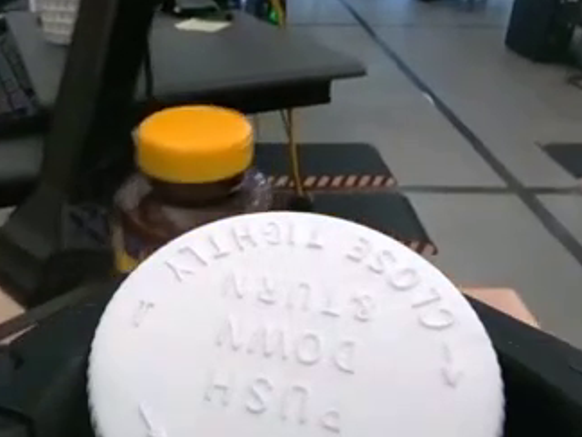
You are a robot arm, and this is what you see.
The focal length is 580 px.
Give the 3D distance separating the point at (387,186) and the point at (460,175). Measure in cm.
37.7 centimeters
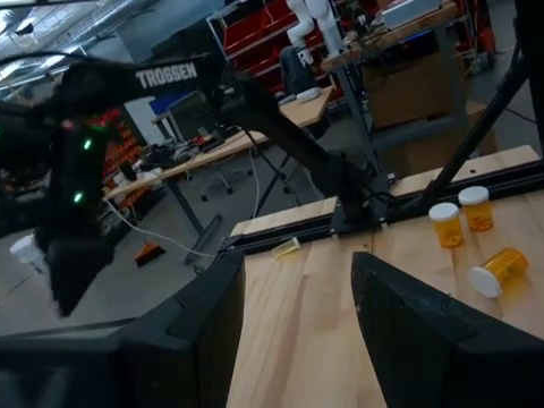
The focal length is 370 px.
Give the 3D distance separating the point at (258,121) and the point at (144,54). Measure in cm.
520.4 centimeters
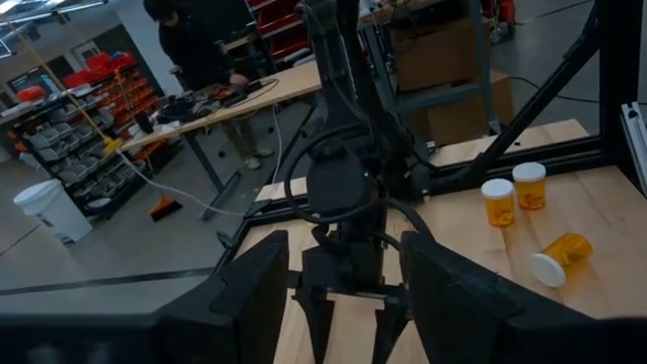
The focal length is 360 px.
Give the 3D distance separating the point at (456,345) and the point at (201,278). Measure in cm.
237.1 centimeters
